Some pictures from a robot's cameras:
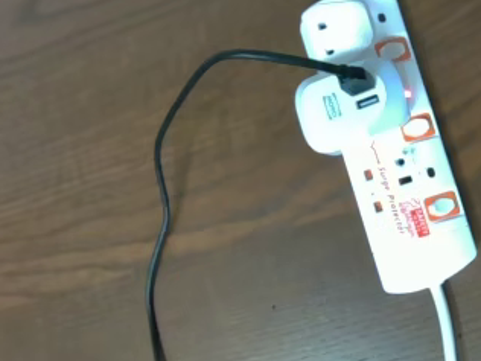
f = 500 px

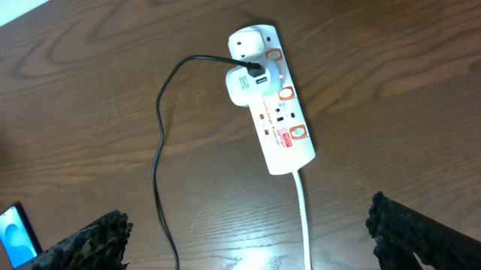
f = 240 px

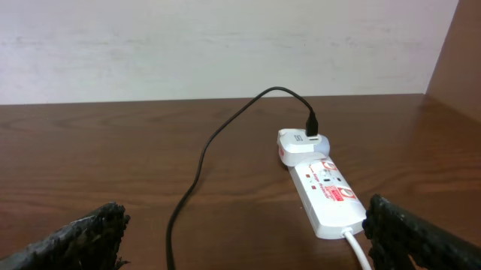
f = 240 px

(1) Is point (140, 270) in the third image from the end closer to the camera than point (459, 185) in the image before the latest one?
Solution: No
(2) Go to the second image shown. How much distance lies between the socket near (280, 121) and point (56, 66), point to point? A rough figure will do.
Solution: 43 cm
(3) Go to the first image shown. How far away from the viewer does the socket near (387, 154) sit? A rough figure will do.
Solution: 32 cm
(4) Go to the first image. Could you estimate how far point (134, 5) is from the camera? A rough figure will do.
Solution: 44 cm
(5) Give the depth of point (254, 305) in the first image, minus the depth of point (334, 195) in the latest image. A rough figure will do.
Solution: 8 cm
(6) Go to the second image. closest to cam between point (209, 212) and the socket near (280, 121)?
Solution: The socket near (280, 121)
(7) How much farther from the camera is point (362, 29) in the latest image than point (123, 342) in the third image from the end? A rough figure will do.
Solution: 14 cm
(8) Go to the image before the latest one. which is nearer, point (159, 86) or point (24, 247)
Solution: Point (159, 86)
